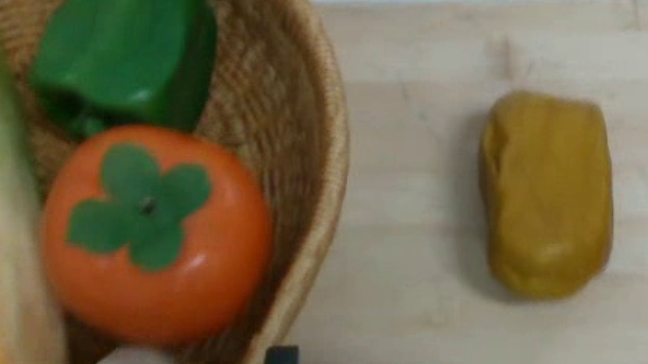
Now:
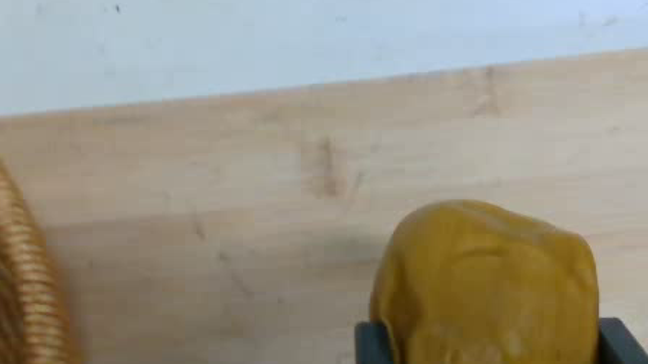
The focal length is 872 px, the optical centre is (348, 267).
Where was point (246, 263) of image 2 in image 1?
[439, 121]
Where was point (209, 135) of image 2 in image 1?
[416, 27]
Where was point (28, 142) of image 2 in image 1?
hidden
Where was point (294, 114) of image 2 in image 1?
[483, 18]
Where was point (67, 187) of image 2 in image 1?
hidden
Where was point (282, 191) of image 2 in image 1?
[470, 72]
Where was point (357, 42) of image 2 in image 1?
out of view
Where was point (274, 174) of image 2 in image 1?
[464, 59]
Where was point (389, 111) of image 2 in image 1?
[556, 22]
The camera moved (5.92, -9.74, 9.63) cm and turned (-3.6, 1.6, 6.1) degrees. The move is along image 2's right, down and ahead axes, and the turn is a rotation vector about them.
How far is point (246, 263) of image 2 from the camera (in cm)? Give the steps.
Match in image 1: (439, 121)
Lens distortion: small
Without the rotation = (439, 121) rotated by (3.6, -1.6, -6.1) degrees = (396, 57)
Parallax in y = 57 - 263 = -206 px
Pixels from centre = 57 - 267 = -210 px
Depth = (focal length * move down - pixels from centre * move ahead) / parallax = (872 * (-9.74) - (-210) * 9.63) / (-206) = (-8493.28 - (-2022.3)) / (-206) = -6470.98 / (-206) = 31.4 cm
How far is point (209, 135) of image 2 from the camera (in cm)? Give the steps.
Match in image 1: (416, 27)
Lens distortion: small
Without the rotation = (416, 27) rotated by (3.6, -1.6, -6.1) degrees = (363, -37)
Parallax in y = -37 - 135 = -172 px
Pixels from centre = -37 - 267 = -304 px
Depth = (focal length * move down - pixels from centre * move ahead) / parallax = (872 * (-9.74) - (-304) * 9.63) / (-172) = (-8493.28 - (-2927.52)) / (-172) = -5565.76 / (-172) = 32.4 cm
